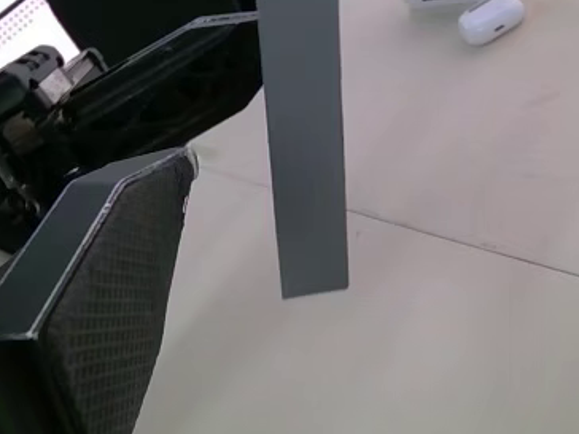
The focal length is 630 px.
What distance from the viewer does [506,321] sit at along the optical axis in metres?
0.296

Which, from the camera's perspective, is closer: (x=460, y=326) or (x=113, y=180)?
(x=113, y=180)

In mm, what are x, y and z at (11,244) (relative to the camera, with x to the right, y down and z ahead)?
(-70, 6, 166)

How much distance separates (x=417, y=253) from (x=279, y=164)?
0.270 meters

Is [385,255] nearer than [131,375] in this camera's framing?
No

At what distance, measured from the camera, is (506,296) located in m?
0.306

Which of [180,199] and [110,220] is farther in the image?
[180,199]

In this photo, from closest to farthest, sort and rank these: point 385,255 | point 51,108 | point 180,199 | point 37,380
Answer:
point 37,380, point 180,199, point 51,108, point 385,255

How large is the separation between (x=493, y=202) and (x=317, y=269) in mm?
258

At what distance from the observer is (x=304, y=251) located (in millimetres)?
120

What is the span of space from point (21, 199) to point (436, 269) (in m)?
0.239

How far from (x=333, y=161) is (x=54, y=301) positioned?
0.194ft

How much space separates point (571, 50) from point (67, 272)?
422 millimetres

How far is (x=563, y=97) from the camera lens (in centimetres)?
37.6

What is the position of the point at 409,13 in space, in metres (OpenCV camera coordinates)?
(0.122, -0.208, 0.609)

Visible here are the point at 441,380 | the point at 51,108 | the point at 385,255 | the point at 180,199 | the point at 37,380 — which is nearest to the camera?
the point at 37,380

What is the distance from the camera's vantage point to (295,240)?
0.118m

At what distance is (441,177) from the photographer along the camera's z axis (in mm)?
399

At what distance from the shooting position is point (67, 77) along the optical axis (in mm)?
178

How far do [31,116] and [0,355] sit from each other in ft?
0.368

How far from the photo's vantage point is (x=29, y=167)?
0.552ft

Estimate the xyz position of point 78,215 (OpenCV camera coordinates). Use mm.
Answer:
(-24, 0, 74)

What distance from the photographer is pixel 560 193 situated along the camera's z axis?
1.071 feet
